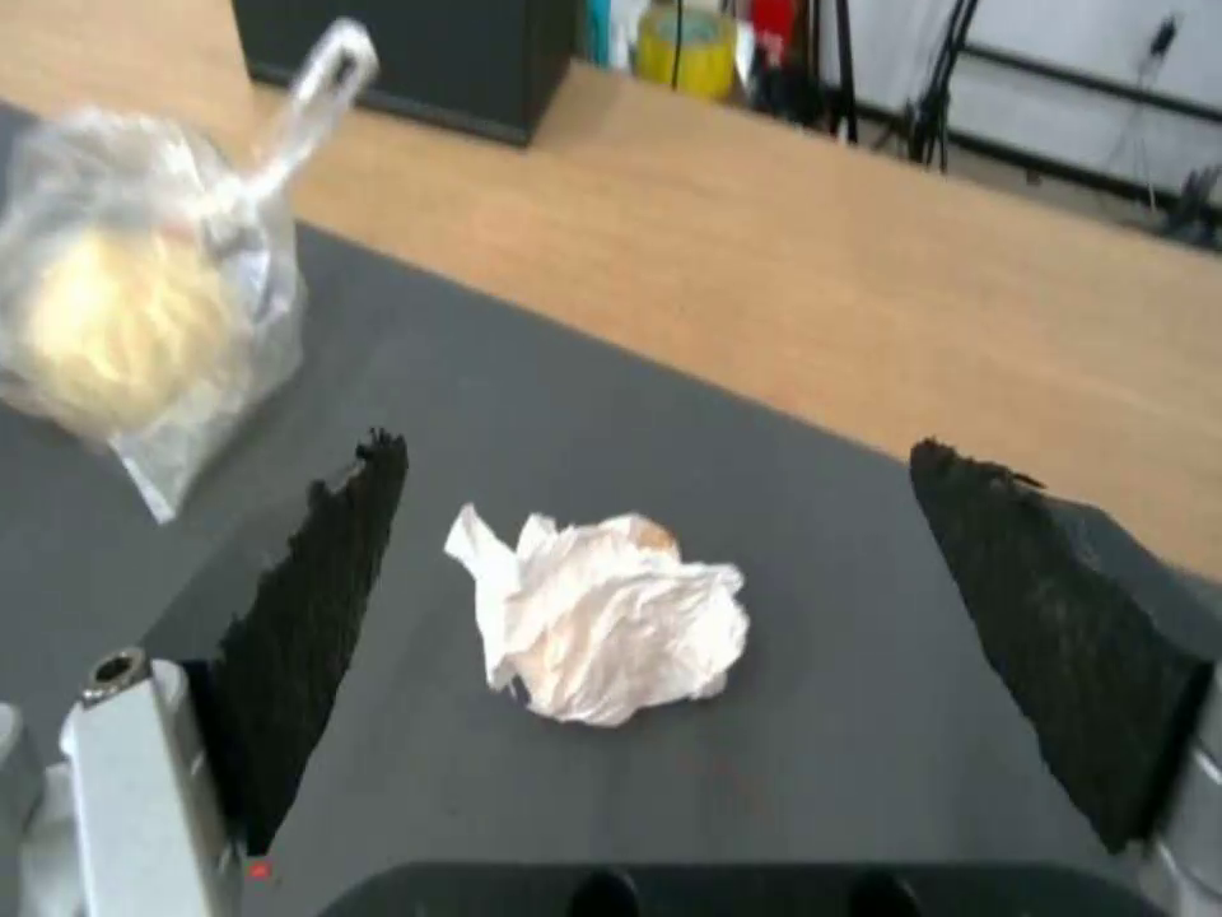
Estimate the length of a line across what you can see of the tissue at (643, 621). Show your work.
Actual size ≈ 9.0 cm
Edges: (475, 612), (748, 627)
Size in the image = √((748 - 475)² + (627 - 612)²) = 273 px
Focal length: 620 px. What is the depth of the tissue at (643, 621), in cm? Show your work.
Depth = focal length · actual size / size in the image = 620 · 9.0 / 273 = 20.4 cm
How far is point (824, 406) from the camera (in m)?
0.312
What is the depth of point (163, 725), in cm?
6.2
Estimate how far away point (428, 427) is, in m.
0.266
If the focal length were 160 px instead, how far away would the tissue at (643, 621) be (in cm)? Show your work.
Depth = focal length · actual size / size in the image = 160 · 9.0 / 273 = 5.3 cm
